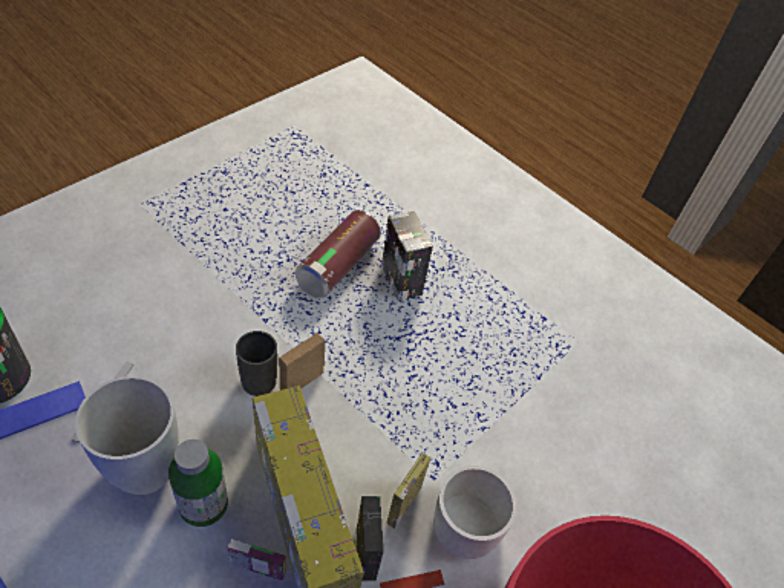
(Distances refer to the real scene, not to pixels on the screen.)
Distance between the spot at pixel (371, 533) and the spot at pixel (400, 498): 0.05 metres
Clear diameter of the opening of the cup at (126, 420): 0.08 metres
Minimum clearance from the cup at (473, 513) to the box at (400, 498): 0.02 metres
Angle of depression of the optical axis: 51°
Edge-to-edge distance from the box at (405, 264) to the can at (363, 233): 0.02 metres
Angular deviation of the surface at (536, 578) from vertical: 12°
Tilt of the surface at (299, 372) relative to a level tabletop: 90°
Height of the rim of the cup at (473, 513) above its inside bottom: 0.06 metres
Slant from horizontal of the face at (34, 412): 0°
